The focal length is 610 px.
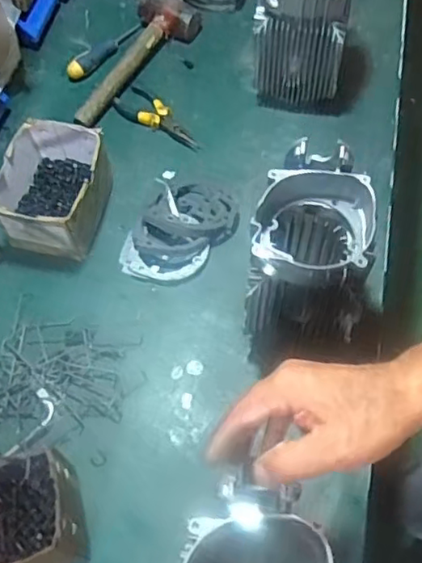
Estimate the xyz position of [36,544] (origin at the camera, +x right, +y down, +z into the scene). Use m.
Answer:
(-0.158, 0.240, 0.566)

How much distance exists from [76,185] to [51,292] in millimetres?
154

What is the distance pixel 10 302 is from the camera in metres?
0.77

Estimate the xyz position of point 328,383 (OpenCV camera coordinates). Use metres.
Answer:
(0.080, 0.069, 0.411)

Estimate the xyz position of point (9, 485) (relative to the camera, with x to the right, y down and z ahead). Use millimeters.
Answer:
(-195, 197, 601)

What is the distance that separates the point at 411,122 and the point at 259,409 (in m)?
1.63

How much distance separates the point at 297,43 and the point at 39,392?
0.56 m

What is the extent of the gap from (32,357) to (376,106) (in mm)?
615

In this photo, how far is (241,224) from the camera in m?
0.81

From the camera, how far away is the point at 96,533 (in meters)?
0.65

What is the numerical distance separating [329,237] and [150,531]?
366 mm

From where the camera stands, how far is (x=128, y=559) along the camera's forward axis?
64.3 centimetres

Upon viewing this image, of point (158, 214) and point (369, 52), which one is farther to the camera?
point (369, 52)

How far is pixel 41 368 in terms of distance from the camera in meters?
0.72

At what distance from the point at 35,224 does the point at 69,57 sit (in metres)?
0.38

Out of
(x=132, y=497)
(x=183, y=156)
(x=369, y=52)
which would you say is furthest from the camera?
(x=369, y=52)

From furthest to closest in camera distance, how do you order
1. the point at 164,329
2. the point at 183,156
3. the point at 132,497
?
1. the point at 183,156
2. the point at 164,329
3. the point at 132,497

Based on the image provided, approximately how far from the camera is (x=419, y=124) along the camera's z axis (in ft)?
5.96

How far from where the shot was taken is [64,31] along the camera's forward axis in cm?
98.6

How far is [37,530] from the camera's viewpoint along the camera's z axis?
0.57 m

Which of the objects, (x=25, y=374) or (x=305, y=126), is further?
(x=305, y=126)

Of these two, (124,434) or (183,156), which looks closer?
(124,434)

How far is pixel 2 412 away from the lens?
0.70m
